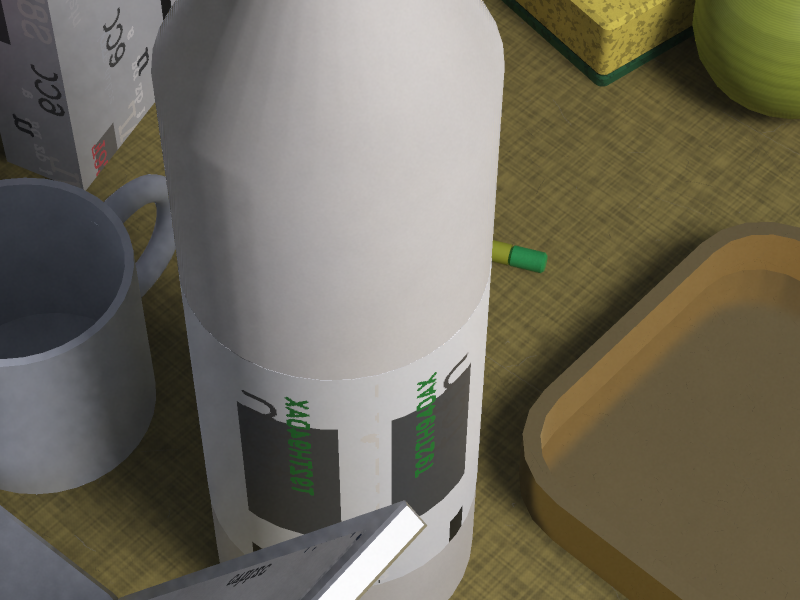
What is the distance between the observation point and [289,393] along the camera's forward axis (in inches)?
20.83

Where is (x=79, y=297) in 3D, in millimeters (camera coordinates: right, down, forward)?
(-117, -1, 712)

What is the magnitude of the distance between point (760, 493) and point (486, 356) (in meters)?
0.111

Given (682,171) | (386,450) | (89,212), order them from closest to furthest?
1. (386,450)
2. (89,212)
3. (682,171)

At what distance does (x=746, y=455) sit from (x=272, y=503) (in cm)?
19.3

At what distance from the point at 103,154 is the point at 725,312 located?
0.248 m

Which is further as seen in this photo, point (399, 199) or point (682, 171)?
point (682, 171)

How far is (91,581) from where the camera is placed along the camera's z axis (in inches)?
25.43

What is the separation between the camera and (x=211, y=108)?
46.1cm

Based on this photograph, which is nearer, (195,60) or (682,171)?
(195,60)

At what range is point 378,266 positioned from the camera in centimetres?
48.5

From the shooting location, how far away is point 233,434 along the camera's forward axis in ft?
1.848

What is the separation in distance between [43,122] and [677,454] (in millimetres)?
267

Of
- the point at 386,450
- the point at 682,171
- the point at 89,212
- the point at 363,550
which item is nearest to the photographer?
the point at 363,550

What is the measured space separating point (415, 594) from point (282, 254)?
188mm

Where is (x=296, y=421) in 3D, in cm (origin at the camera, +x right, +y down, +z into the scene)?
(-2.9, 3.4, 53.9)

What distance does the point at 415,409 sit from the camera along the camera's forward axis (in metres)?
0.544

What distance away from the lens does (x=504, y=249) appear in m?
0.737

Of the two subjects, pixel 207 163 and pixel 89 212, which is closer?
pixel 207 163

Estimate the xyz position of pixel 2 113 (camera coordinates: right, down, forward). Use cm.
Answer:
(-15.2, -7.1, 74.7)

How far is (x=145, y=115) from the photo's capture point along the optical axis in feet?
2.584

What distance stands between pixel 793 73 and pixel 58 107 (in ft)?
0.910

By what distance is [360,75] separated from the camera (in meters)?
0.448
